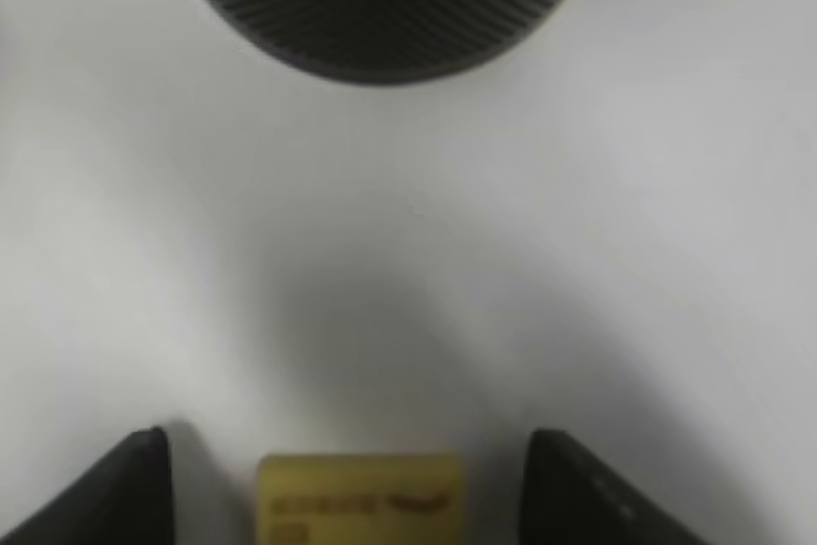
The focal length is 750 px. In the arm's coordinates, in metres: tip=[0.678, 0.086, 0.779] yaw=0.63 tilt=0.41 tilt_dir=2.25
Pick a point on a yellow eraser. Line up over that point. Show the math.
Yellow eraser: at (360, 531)
Spot straight below the gripper: (344, 503)
Offset right in the image: about 0.002 m
Offset up in the image: about -0.002 m
Image right, in the arm's axes = (cos(yaw), sin(yaw)) = (cos(0.63), sin(0.63)) = (0.808, 0.589)
Image up, in the arm's axes = (-sin(yaw), cos(yaw)) = (-0.589, 0.808)
Move = offset right * image right + offset up * image up = 0.002 * (0.808, 0.589) + (-0.002) * (-0.589, 0.808) = (0.003, 0.000) m
Target = tip + move = (0.678, 0.086) + (0.003, 0.000) = (0.681, 0.086) m
Distance to move = sqrt(0.003^2 + 0.000^2) = 0.003 m
Lined up before moving (within 0.02 m)? 0.003 < 0.02, so yes
